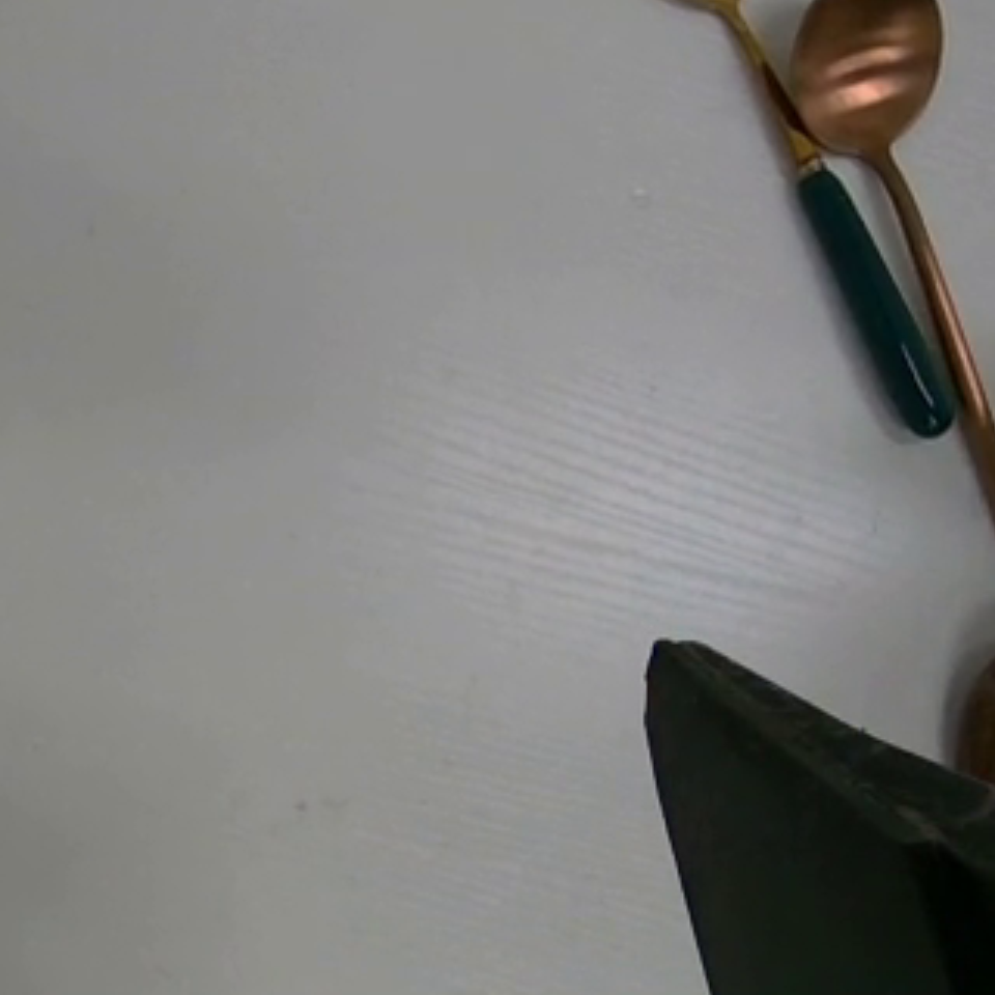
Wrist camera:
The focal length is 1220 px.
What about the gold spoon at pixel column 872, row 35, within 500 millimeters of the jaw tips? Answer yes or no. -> yes
